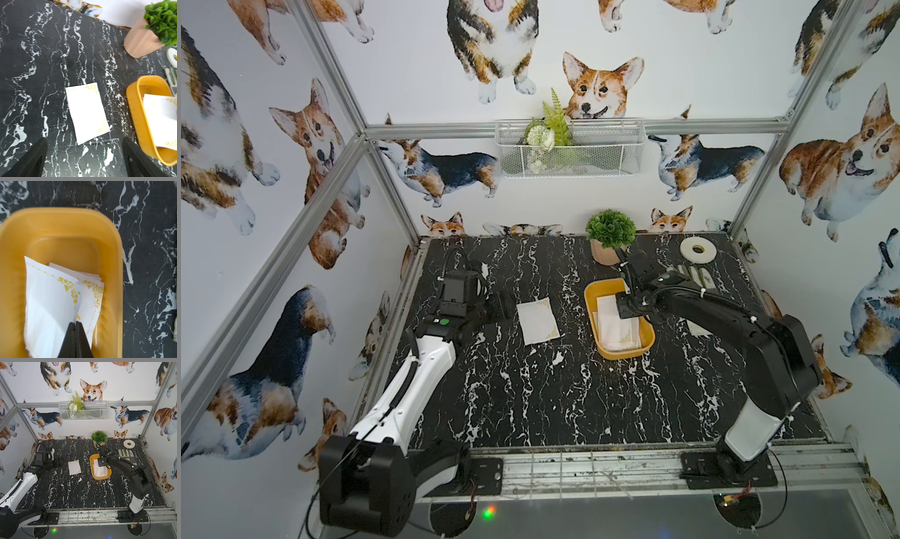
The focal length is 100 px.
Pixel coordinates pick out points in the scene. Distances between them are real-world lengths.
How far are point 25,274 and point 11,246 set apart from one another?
0.046 m

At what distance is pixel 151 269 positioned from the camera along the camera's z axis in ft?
0.677

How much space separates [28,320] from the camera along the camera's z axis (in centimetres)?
14.2

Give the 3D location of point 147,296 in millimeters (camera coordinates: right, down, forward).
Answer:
(110, 49, 204)

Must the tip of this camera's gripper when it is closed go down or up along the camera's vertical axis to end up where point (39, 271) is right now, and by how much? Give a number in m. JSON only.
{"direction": "up", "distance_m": 0.050}

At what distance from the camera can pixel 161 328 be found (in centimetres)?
20.6

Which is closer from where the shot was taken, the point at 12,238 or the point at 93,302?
the point at 12,238

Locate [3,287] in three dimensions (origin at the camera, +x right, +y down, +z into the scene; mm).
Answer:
(-113, 22, 118)

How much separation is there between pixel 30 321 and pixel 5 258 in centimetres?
9.5

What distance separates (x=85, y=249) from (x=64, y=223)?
0.057 metres

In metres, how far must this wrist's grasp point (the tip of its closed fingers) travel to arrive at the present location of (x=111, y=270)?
0.088

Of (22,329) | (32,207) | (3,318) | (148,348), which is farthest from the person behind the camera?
(148,348)

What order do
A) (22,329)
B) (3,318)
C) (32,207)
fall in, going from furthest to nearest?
1. (32,207)
2. (22,329)
3. (3,318)

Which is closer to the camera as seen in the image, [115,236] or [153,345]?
[115,236]

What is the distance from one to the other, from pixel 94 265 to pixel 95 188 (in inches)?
5.48

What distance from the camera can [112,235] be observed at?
0.440 ft

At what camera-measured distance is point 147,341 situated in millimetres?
202

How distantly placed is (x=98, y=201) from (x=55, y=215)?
111mm

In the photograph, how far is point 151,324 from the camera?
20.4cm

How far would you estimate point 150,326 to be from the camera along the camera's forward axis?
0.204 meters

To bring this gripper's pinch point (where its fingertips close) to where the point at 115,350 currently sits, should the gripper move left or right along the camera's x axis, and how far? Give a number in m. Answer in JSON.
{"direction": "right", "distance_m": 0.046}

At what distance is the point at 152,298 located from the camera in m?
0.205

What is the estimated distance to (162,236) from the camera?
0.211 m

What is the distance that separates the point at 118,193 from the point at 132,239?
8.8 cm

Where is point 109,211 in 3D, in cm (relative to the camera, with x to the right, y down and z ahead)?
(3.9, -10.4, 19.8)

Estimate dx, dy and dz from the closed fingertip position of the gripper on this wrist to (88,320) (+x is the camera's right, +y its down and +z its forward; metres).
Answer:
(0.010, 0.027, 0.069)

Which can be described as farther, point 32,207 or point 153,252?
point 153,252
